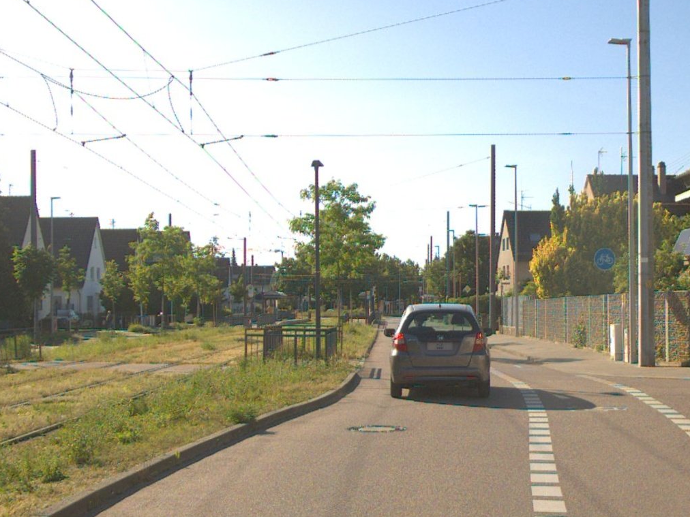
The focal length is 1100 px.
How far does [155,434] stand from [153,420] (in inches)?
61.3

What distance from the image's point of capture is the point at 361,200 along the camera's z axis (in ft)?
137

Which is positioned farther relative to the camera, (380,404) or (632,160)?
(632,160)

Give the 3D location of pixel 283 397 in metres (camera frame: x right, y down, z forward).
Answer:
(-0.94, 2.03, 16.94)

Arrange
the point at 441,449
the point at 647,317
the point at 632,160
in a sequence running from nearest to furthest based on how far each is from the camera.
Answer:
1. the point at 441,449
2. the point at 647,317
3. the point at 632,160

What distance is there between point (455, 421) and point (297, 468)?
4.44 m

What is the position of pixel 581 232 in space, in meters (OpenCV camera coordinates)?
(11.71, -1.22, 54.01)

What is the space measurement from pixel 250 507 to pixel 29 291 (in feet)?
208

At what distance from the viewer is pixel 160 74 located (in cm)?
2957

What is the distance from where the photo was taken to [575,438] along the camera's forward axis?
12.5 meters

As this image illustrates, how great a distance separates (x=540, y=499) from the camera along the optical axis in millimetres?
8649

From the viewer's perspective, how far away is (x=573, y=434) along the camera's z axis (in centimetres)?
1286

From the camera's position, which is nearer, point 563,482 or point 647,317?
point 563,482

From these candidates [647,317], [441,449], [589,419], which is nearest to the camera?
[441,449]

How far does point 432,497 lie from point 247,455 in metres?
3.10

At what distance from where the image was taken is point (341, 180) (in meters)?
42.4

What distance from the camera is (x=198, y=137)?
29547mm

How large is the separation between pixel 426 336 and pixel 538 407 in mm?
2121

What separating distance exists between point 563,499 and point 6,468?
4.89 meters

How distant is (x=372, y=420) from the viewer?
575 inches

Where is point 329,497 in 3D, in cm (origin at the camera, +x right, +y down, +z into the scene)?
(-12, 183, 882)

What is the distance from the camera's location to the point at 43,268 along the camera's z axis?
59078 millimetres

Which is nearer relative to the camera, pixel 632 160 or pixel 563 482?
pixel 563 482
